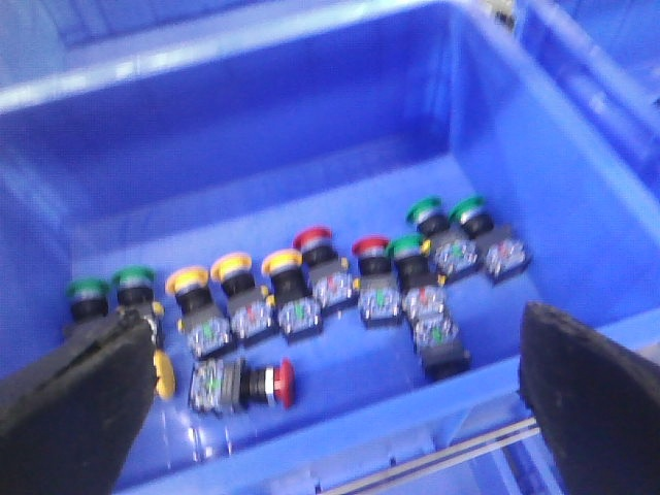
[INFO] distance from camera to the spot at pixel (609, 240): 12.9 in
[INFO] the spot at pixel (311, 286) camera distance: 17.3 in
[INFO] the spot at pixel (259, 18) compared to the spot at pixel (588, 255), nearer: the spot at pixel (588, 255)
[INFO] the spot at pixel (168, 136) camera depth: 17.9 in
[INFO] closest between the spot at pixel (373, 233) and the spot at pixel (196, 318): the spot at pixel (196, 318)
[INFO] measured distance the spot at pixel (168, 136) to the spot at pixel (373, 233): 8.2 in
